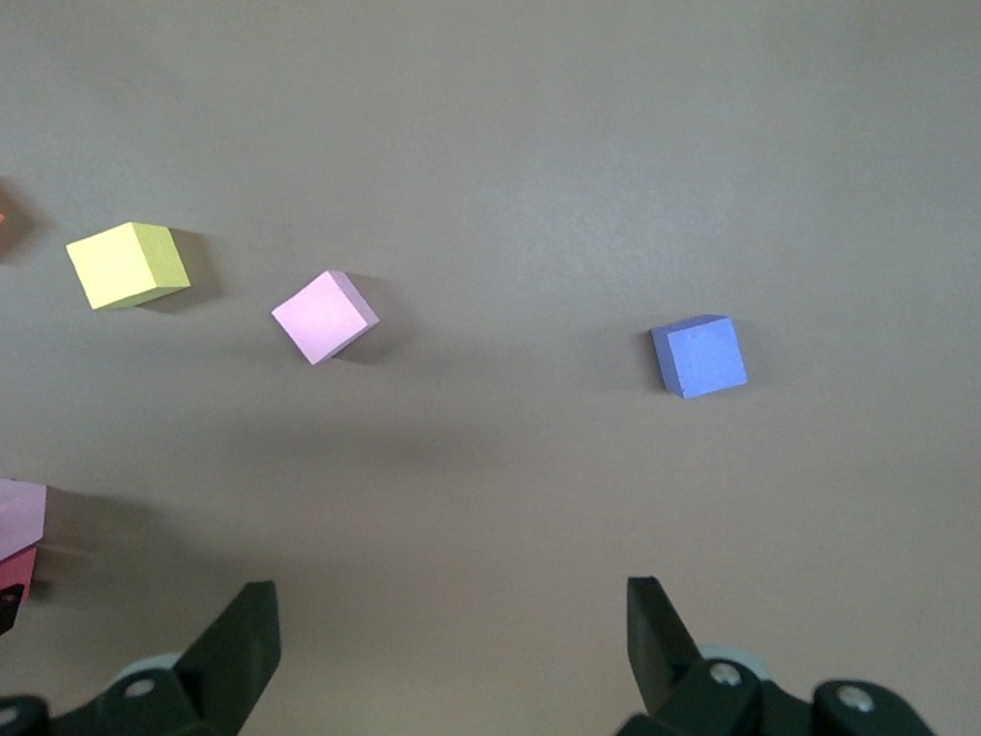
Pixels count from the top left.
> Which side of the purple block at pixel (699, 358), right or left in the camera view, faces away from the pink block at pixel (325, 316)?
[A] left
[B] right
B
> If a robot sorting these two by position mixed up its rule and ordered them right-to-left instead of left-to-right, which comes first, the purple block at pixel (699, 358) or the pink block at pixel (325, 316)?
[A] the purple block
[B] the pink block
A
